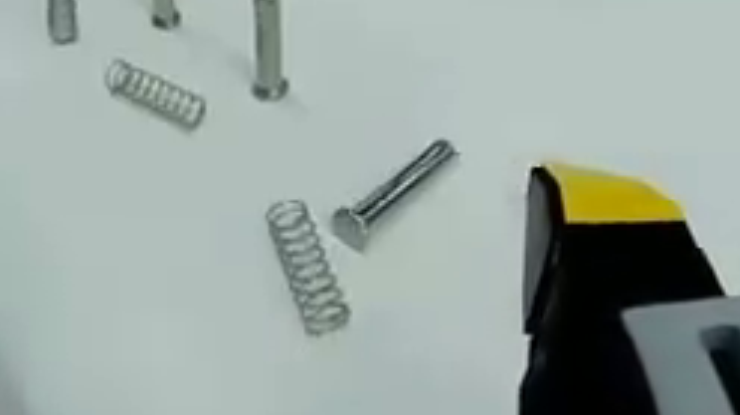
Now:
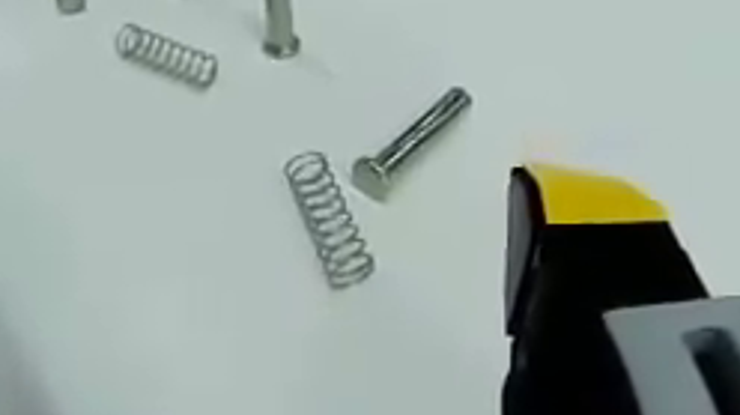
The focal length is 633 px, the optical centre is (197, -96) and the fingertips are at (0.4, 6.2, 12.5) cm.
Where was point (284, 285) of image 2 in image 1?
[263, 328]
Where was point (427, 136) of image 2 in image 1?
[408, 188]
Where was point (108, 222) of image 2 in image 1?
[93, 257]
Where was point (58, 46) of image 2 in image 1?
[48, 75]
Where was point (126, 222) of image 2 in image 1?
[110, 259]
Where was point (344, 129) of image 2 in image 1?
[327, 176]
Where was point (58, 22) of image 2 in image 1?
[49, 51]
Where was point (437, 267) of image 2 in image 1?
[415, 314]
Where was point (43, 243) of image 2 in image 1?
[29, 272]
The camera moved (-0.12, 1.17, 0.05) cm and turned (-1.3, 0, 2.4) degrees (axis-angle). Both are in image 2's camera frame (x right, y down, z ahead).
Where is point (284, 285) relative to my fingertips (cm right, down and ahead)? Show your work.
Same point in image 1: (263, 328)
Lens distortion: too large to triangulate
Depth by eye ≈ 17.4 cm
Right of the camera ≈ 2.8 cm
Down from the camera ≈ 12.1 cm
Offset = (right, down, depth) − fingertips = (2.8, 12.1, 17.4) − (0.4, 6.2, 12.5) = (2.4, 5.9, 4.9) cm
Would closing now pinch that exact spot? no
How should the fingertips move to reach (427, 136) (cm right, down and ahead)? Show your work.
Same point in image 1: (408, 188)
Lens distortion: too large to triangulate
Depth by eye ≈ 21.8 cm
Right of the camera ≈ 8.7 cm
Down from the camera ≈ 8.8 cm
Offset = (right, down, depth) − fingertips = (8.7, 8.8, 21.8) − (0.4, 6.2, 12.5) = (8.3, 2.6, 9.3) cm
Would closing now pinch that exact spot? no
